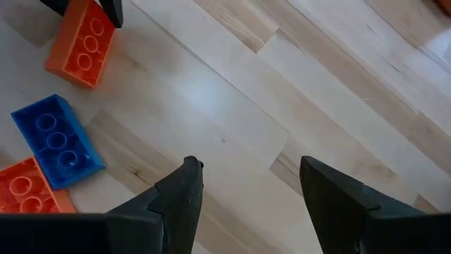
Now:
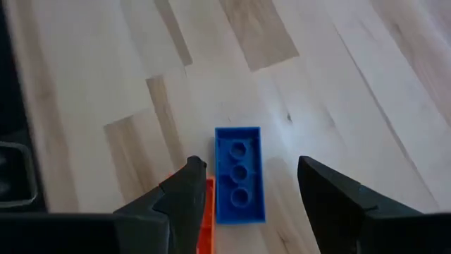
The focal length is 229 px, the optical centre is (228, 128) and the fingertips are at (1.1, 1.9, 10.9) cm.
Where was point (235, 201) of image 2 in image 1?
[64, 163]
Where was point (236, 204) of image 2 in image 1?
[66, 165]
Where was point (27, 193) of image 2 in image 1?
out of view
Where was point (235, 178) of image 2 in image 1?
[53, 146]
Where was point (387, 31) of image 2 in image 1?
out of view
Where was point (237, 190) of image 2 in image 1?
[62, 154]
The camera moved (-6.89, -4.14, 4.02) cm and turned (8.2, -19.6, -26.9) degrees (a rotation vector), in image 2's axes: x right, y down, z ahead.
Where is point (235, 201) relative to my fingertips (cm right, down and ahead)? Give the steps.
In image 1: (64, 163)
Lens distortion: small
With the camera's turn undone = (64, 163) rotated by (-8.2, 19.6, 26.9) degrees = (154, 137)
Shift in x = 154 - 235 = -81 px
Pixels from centre = 154 - 228 = -74 px
Depth = (focal length × move right - pixels from centre × move ahead) / shift = (229 × (-6.89) - (-74) × 4.02) / (-81) = (-1577.81 - (-297.48)) / (-81) = -1280.33 / (-81) = 15.8 cm
Right of the camera = (x - centre x) × depth / focal length = (235 - 228) × 15.8 / 229 = 0.5 cm
Down from the camera = (y - centre y) × depth / focal length = (201 - 128) × 15.8 / 229 = 5.0 cm
From the fingertips = (right, down, depth) - fingertips = (0.5, 5.0, 15.8) - (1.1, 1.9, 10.9) = (-0.6, 3.1, 4.9) cm
Between the fingers? no
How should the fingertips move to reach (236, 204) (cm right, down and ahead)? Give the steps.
In image 1: (66, 165)
Lens distortion: small
With the camera's turn undone = (66, 165) rotated by (-8.2, 19.6, 26.9) degrees = (154, 140)
Shift in x = 154 - 236 = -82 px
Pixels from centre = 154 - 228 = -74 px
Depth = (focal length × move right - pixels from centre × move ahead) / shift = (229 × (-6.89) - (-74) × 4.02) / (-82) = (-1577.81 - (-297.48)) / (-82) = -1280.33 / (-82) = 15.6 cm
Right of the camera = (x - centre x) × depth / focal length = (236 - 228) × 15.6 / 229 = 0.5 cm
Down from the camera = (y - centre y) × depth / focal length = (204 - 128) × 15.6 / 229 = 5.2 cm
From the fingertips = (right, down, depth) - fingertips = (0.5, 5.2, 15.6) - (1.1, 1.9, 10.9) = (-0.6, 3.3, 4.7) cm
Between the fingers? no
